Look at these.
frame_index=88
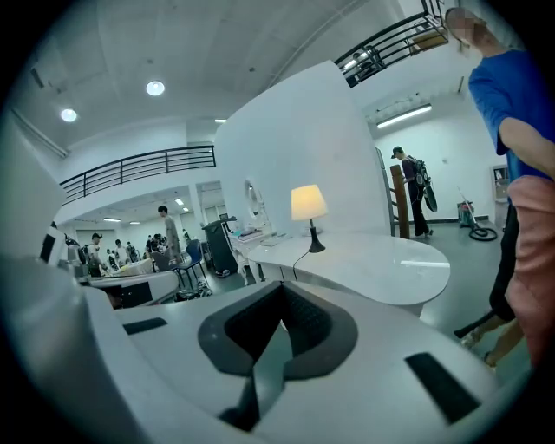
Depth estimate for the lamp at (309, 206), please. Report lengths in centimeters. 64.3 centimeters
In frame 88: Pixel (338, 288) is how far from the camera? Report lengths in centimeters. 39.6 centimeters
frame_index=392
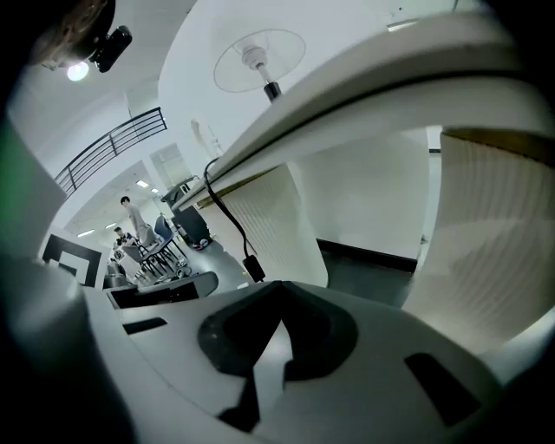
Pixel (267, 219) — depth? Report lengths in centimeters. 40.8 centimeters
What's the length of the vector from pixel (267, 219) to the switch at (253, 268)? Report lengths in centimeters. 19.2 centimeters
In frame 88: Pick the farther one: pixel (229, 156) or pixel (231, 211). pixel (231, 211)
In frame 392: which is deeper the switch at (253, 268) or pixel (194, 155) pixel (194, 155)
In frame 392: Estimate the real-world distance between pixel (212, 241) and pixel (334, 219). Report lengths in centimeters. 198.0 centimeters
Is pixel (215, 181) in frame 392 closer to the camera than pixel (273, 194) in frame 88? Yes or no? yes
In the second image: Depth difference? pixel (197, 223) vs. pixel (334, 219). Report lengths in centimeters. 110.7 centimeters
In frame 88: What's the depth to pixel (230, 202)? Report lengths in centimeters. 313.1 centimeters
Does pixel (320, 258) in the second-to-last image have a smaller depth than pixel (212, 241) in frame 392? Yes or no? yes
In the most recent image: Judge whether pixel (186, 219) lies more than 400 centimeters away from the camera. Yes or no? no
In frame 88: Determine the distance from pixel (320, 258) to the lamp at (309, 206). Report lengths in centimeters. 26.8 centimeters
